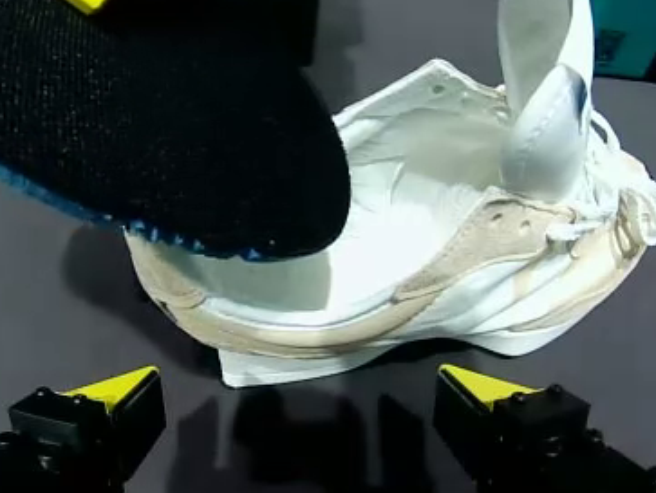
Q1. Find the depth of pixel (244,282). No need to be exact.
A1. 5 inches

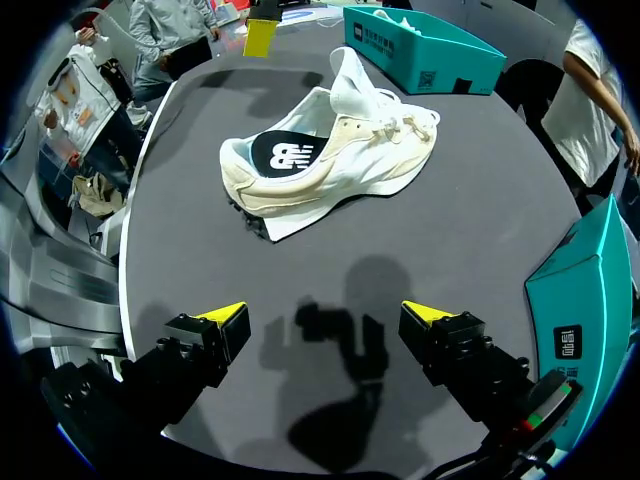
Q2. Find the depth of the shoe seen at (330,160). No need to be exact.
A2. 7 inches

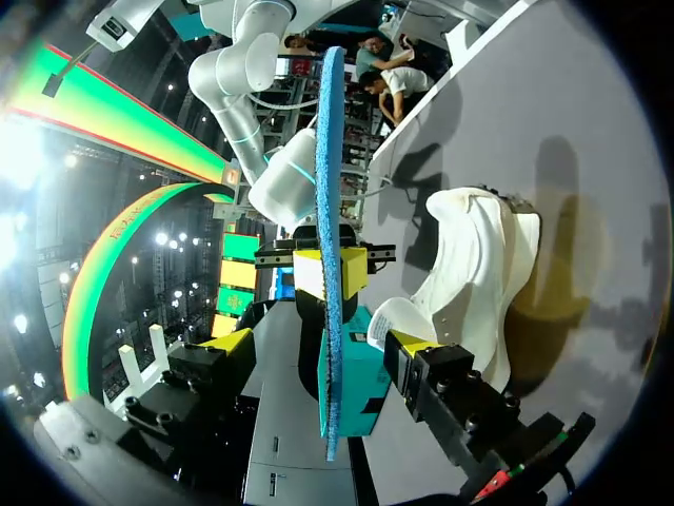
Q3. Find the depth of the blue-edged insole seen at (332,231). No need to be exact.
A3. 3 inches

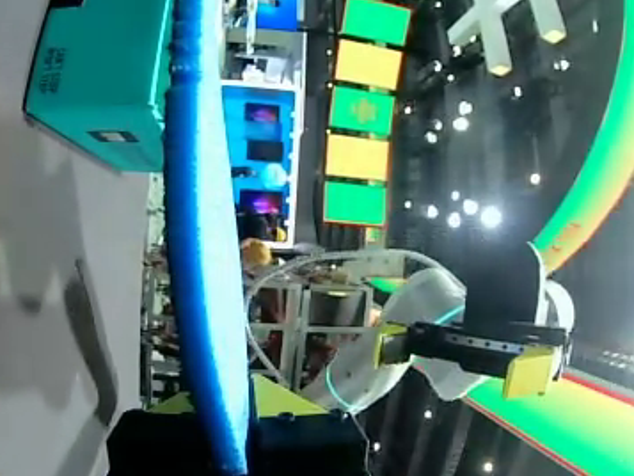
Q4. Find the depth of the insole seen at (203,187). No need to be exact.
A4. 2 inches

